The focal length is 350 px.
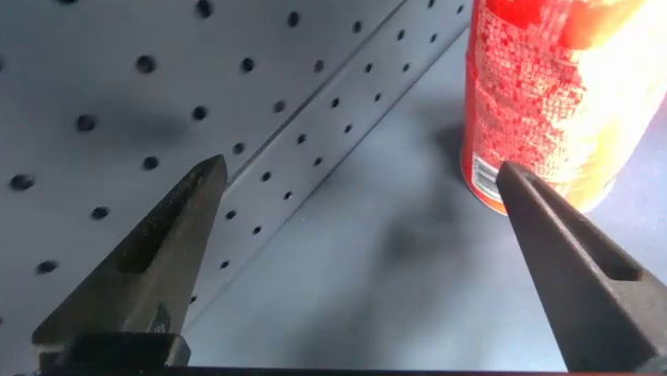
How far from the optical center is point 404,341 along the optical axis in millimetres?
151

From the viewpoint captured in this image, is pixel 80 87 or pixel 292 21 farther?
pixel 292 21

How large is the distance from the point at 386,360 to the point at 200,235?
9.7cm

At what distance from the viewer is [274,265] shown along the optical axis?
184 mm

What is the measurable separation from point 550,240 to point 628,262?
1.7 centimetres

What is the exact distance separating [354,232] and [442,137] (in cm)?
7.0

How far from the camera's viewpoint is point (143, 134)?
4.60 inches

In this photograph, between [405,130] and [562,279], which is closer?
[562,279]

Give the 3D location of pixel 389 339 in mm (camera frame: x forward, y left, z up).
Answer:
(153, -25, -66)

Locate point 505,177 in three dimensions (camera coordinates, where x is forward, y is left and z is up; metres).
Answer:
(0.117, -0.058, 0.004)

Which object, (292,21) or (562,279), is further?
(292,21)

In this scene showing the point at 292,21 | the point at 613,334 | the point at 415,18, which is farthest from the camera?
the point at 415,18

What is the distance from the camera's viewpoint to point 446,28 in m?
0.203

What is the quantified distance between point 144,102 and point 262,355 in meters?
0.123

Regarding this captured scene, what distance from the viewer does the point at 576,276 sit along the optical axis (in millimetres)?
85

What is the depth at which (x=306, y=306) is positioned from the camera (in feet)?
0.557

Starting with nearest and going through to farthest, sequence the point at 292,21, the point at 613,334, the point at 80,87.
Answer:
the point at 613,334 < the point at 80,87 < the point at 292,21

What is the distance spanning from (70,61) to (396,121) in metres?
0.151

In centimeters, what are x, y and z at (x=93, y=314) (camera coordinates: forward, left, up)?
(7.0, 4.7, -2.5)

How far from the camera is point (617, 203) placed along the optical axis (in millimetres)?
155

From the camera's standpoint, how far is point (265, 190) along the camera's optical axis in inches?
6.72

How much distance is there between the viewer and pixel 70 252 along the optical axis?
0.398 ft

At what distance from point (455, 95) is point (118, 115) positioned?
166 mm
